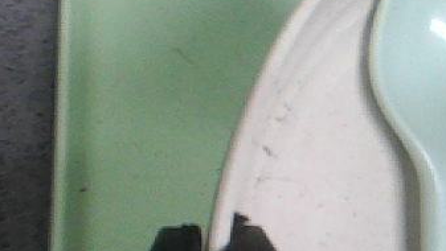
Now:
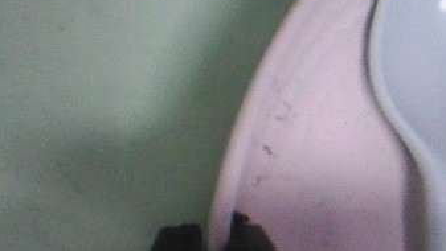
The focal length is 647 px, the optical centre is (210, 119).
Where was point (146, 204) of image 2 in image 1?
hidden
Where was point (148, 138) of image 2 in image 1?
hidden
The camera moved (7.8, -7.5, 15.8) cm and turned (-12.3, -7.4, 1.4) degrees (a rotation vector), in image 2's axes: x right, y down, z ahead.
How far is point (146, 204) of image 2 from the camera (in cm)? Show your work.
Same point in image 1: hidden, so can't triangulate
Estimated depth ≈ 13.7 cm
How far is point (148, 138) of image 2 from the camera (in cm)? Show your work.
Same point in image 1: hidden, so can't triangulate
Estimated depth ≈ 13.9 cm
